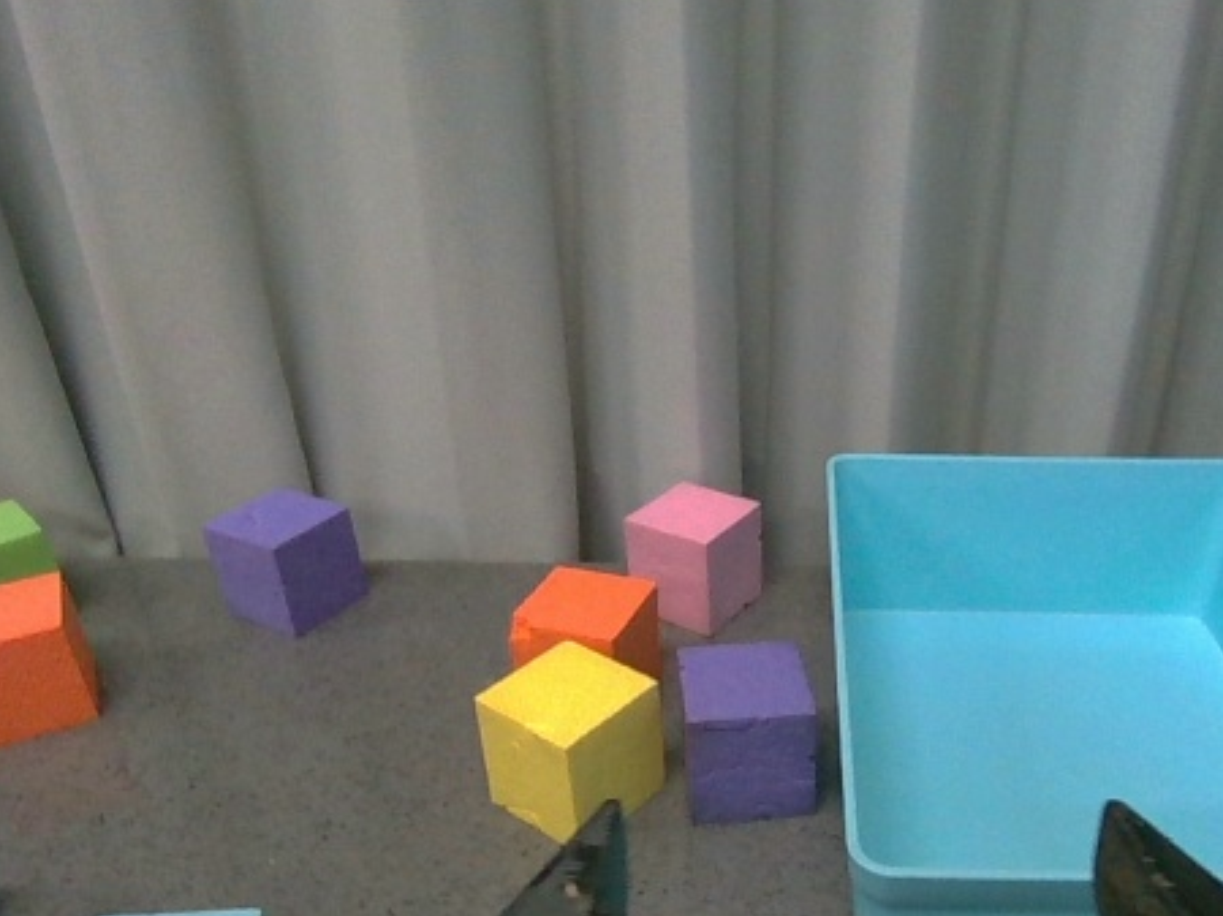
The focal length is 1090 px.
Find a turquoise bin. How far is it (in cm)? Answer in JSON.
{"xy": [1072, 634], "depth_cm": 63.9}
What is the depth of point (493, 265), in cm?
62.9
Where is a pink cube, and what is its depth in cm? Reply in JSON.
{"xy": [691, 539], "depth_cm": 62.8}
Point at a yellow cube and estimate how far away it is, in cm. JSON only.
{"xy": [572, 735], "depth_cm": 46.1}
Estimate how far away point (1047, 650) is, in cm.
62.4
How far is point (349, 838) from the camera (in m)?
0.50
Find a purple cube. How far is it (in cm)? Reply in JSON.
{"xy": [289, 561], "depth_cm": 62.9}
